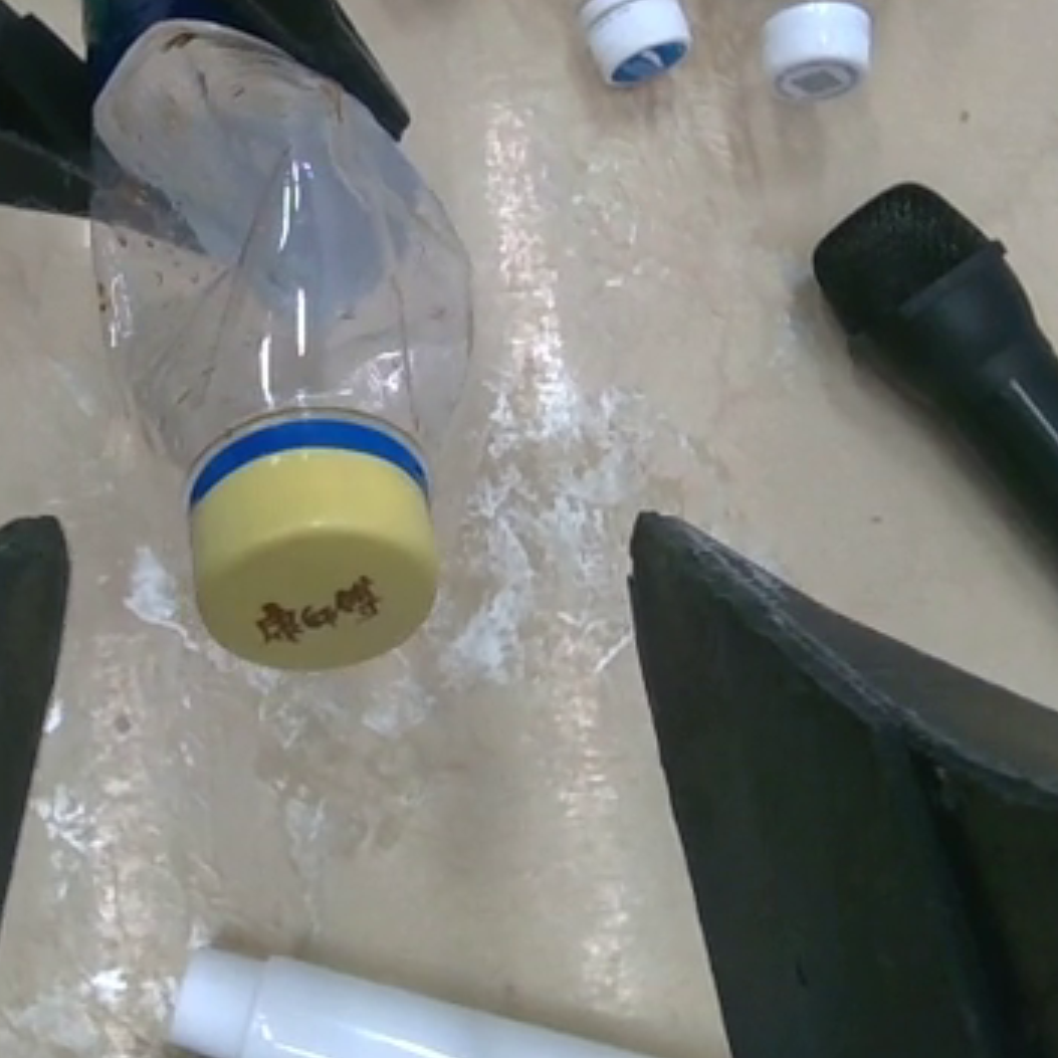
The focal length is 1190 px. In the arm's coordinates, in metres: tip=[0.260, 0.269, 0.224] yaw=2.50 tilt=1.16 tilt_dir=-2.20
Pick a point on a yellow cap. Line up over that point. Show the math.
Yellow cap: pixel (314, 550)
Spot straight below the gripper: (344, 543)
Error right in the image ≈ -0.003 m
Error up in the image ≈ -0.003 m
Image right, in the arm's axes = (cos(yaw), sin(yaw)) = (cos(2.50), sin(2.50)) = (-0.801, 0.598)
Image up, in the arm's axes = (-sin(yaw), cos(yaw)) = (-0.598, -0.801)
Move = error right · image right + error up · image up = -0.003 · (-0.801, 0.598) + (-0.003) · (-0.598, -0.801) = (0.004, 0.001) m
New position = tip + move = (0.260, 0.269) + (0.004, 0.001) = (0.264, 0.270) m
Distance to move = √(0.004² + 0.001²) = 0.004 m
Lined up to begin with (within 0.02 m)? 0.004 < 0.02, so yes
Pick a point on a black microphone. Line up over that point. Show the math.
Black microphone: pixel (923, 293)
Spot straight below the gripper: (344, 543)
Error right in the image ≈ 0.151 m
Error up in the image ≈ 0.094 m
Image right, in the arm's axes = (cos(yaw), sin(yaw)) = (cos(2.50), sin(2.50)) = (-0.801, 0.598)
Image up, in the arm's axes = (-sin(yaw), cos(yaw)) = (-0.598, -0.801)
Move = error right · image right + error up · image up = 0.151 · (-0.801, 0.598) + 0.094 · (-0.598, -0.801) = (-0.177, 0.015) m
New position = tip + move = (0.260, 0.269) + (-0.177, 0.015) = (0.083, 0.284) m
Distance to move = √((-0.177)² + 0.015²) = 0.178 m
Lined up to begin with (within 0.02 m)? 0.178 ≥ 0.02, so no
